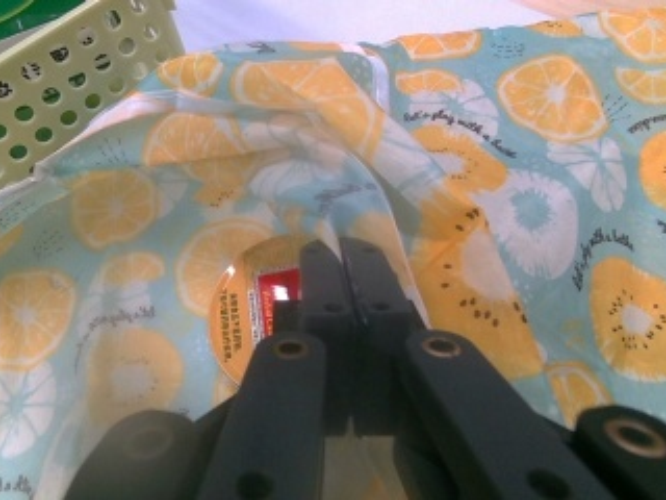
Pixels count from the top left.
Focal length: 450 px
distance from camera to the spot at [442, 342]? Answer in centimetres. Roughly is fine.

7 centimetres

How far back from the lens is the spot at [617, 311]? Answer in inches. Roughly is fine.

8 inches

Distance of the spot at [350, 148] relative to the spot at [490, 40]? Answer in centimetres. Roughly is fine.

14 centimetres

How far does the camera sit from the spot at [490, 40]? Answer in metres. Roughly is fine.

0.26 metres

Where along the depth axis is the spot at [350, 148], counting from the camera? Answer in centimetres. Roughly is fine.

17 centimetres

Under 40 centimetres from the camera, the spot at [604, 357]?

Yes

